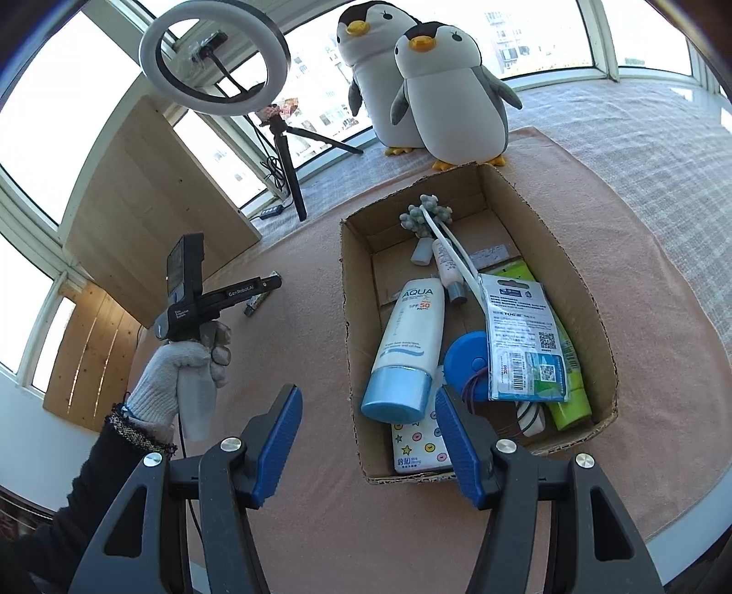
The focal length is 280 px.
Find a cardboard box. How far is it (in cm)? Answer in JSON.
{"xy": [497, 227], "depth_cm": 26.4}
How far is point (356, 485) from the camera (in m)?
0.218
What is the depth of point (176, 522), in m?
0.049
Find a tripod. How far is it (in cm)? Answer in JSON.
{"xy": [278, 126], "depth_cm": 38.7}
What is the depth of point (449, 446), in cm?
9.2
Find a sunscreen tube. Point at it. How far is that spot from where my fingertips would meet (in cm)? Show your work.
Where the fingertips would meet: pixel (369, 394), depth ≈ 12.9 cm
Sunscreen tube: pixel (405, 366), depth ≈ 18.1 cm
Ahead = object depth - fingertip depth = 18.1 - 12.9 = 5.2 cm
Right of the fingertips ≈ 2.4 cm
Down from the fingertips ≈ -0.5 cm
Total distance = √(ahead² + right² + down²) = √(5.2² + 2.4² + (-0.5)²) = 5.7 cm
